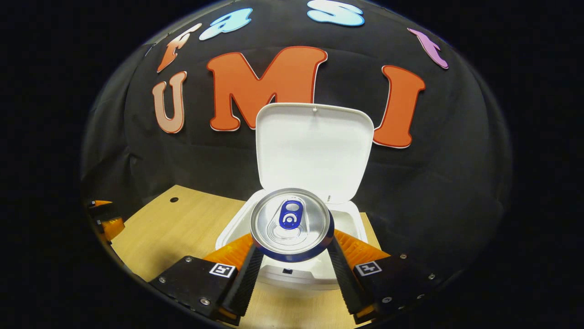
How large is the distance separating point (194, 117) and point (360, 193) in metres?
0.661

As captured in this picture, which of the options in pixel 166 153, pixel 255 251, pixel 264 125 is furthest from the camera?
pixel 166 153

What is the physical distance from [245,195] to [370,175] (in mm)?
492

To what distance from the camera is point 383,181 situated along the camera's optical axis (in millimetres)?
446

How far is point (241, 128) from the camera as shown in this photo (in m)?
0.403

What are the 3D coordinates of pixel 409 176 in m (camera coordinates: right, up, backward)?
(0.432, -0.035, -0.418)

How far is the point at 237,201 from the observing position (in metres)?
0.597

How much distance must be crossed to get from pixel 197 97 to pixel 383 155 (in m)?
0.623

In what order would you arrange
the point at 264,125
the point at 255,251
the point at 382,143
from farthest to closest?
the point at 382,143, the point at 264,125, the point at 255,251

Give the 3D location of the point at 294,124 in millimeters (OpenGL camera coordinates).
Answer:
(3, 73, -208)

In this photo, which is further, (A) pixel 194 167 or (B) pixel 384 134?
(A) pixel 194 167

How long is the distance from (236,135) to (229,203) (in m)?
0.343

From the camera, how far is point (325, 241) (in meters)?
0.097

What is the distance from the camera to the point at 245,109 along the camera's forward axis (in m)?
0.364

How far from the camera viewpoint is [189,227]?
400mm

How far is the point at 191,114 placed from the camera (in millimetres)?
382

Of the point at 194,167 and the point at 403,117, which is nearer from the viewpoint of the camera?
the point at 403,117

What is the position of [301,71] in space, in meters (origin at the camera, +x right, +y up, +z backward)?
(0.022, 0.269, -0.290)

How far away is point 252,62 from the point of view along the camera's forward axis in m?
0.279

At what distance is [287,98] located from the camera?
337mm

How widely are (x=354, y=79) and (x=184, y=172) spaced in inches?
31.17

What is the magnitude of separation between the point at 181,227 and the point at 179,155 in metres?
0.348

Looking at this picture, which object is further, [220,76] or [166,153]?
[166,153]
